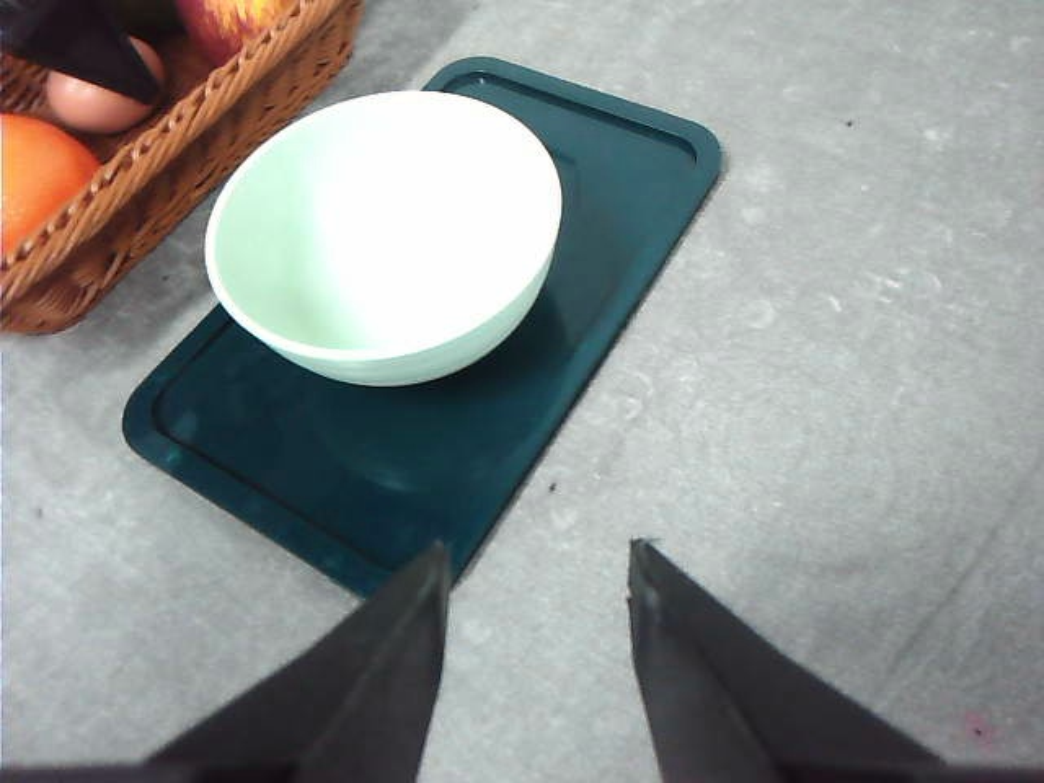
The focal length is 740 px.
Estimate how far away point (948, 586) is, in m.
0.26
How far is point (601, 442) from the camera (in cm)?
29.2
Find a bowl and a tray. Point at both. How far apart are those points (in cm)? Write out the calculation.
Bowl: at (387, 234), depth ~ 32.9 cm
Tray: at (620, 181), depth ~ 35.5 cm
Gap across the image ~ 11.1 cm
Depth gap = 35.5 - 32.9 = 2.6 cm
Total distance = sqrt(gap across the image**2 + depth gap**2) = sqrt(11.1**2 + 2.6**2) = 11.4 cm
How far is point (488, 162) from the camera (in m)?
0.31
